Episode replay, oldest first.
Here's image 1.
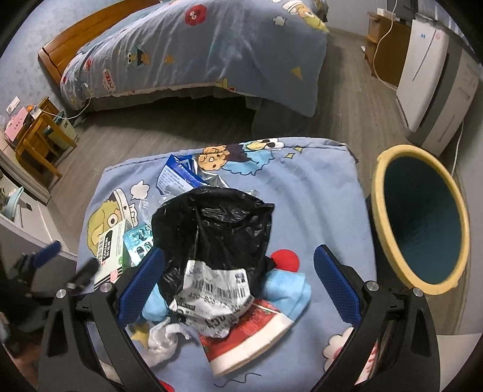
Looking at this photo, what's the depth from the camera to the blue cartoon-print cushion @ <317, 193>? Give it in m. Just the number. 0.241
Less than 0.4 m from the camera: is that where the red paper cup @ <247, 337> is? yep
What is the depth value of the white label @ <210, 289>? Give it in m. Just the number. 0.147
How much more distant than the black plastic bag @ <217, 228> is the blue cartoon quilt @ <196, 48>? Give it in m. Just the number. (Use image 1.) 0.247
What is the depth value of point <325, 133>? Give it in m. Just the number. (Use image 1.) 0.604
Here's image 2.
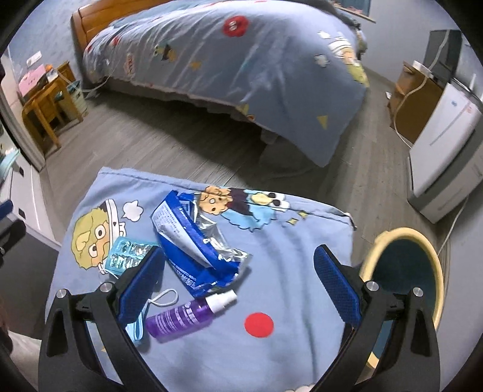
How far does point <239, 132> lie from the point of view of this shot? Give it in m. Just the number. 0.740
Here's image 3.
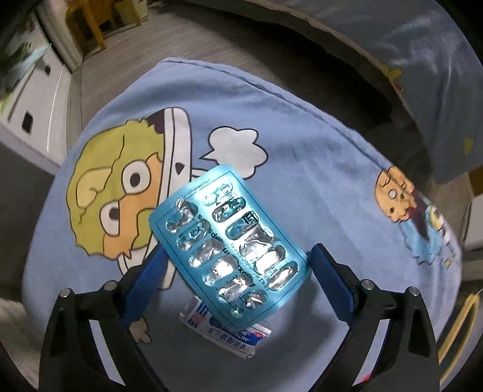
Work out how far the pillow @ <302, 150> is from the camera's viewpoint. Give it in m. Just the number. 0.131
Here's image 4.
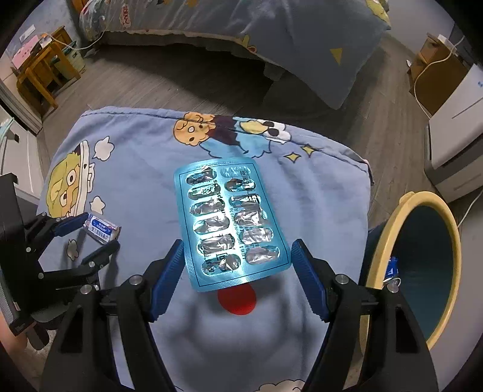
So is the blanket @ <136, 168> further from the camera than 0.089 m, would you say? yep
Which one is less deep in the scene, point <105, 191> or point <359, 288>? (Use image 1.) point <359, 288>
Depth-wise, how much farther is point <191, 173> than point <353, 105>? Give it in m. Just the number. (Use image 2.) 0.325
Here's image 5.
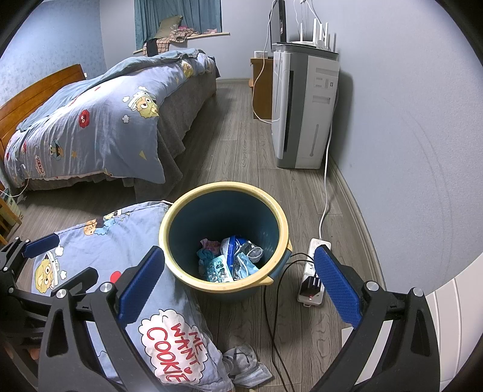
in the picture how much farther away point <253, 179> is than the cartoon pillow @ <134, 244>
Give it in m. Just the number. 0.509
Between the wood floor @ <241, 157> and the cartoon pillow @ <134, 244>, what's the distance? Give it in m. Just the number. 0.760
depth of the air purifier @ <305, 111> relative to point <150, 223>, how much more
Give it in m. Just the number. 0.295
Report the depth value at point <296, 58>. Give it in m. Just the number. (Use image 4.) 0.287
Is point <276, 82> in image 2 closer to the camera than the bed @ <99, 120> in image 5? yep
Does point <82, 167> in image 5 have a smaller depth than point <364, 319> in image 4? nope
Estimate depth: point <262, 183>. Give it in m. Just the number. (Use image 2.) 0.607
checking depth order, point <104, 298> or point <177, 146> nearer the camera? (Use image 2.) point <104, 298>
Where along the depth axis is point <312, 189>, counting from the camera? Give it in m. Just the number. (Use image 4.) 0.183
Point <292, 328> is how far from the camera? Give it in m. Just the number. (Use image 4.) 0.144
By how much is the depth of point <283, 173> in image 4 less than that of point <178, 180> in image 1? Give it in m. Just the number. 0.052
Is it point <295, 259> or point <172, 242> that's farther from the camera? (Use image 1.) point <295, 259>
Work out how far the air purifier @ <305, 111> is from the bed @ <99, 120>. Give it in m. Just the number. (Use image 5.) 0.823
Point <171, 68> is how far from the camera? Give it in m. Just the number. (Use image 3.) 0.152
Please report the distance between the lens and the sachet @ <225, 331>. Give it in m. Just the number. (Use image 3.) 0.093
